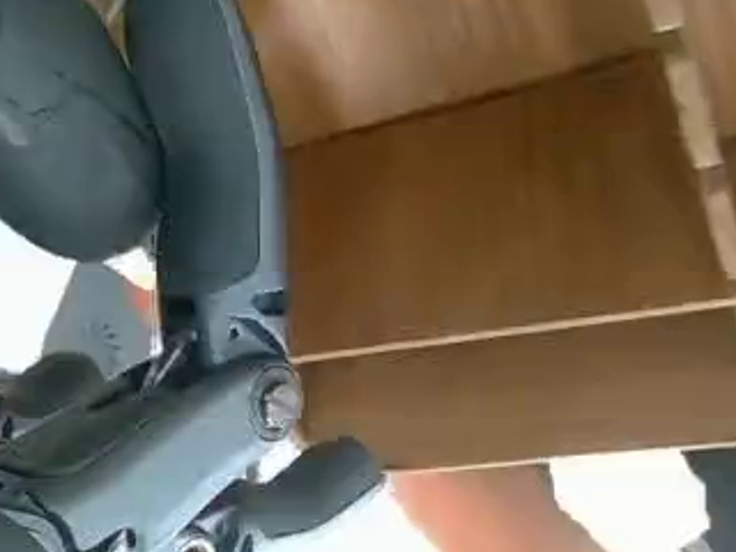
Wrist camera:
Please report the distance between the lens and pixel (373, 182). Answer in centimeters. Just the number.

21.6

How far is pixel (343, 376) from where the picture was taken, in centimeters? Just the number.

22.7

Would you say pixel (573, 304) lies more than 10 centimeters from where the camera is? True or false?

True

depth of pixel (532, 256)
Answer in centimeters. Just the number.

19.5

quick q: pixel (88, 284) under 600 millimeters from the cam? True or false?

False

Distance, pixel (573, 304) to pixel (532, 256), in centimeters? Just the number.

1.3

